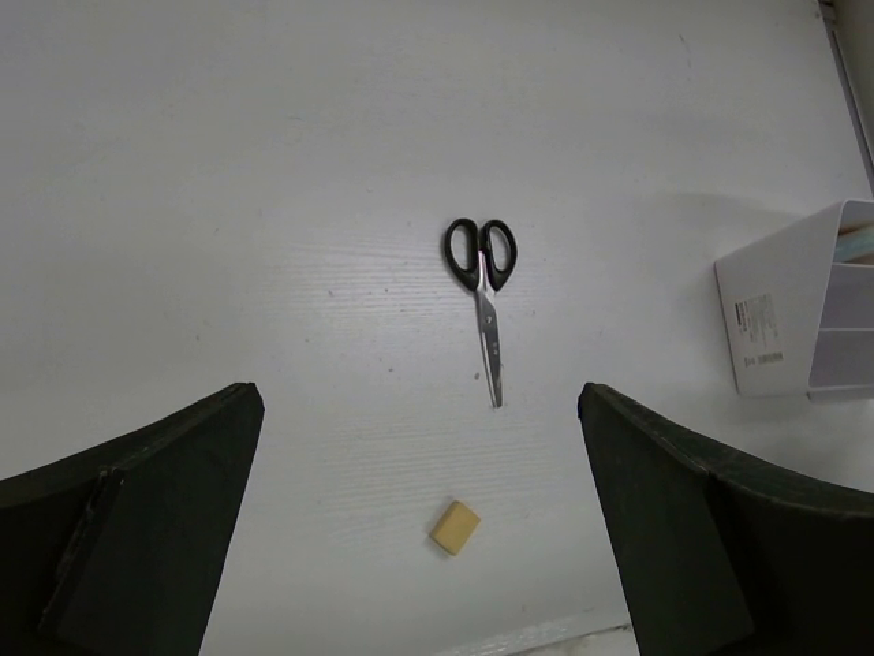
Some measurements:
[request] How far away from the fingertips is the small yellow eraser? Give it in cm. Roughly is fine.
[reply] 27 cm in a straight line.
[request] how far is the scissors in front of gripper along the direction its pointing
Give it in cm. Roughly is fine.
[reply] 20 cm.
[request] how far left-right is the scissors relative to the hand
Give it in cm. Roughly is fine.
[reply] For the scissors: 4 cm right.
